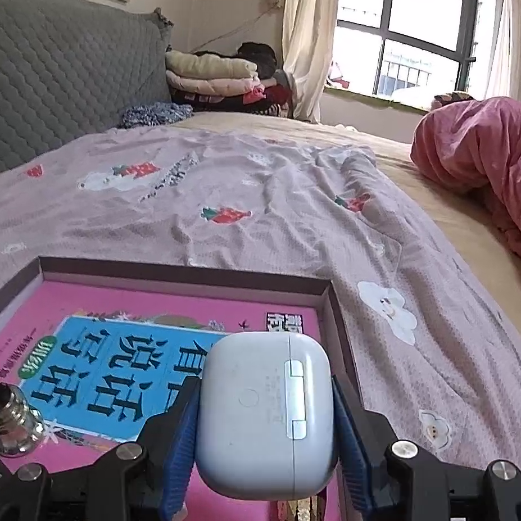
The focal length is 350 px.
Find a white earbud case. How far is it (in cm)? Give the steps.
Pixel: (266, 414)
Edges: (198, 416), (334, 416)
Size in pixels = 334 − 198 = 136 px
Real size ≈ 4.0 cm
Depth = focal length × real size / size in pixels = 350 × 4.0 / 136 = 10.3 cm
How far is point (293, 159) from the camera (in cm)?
76.3
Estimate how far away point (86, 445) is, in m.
0.178
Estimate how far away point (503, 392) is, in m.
0.244
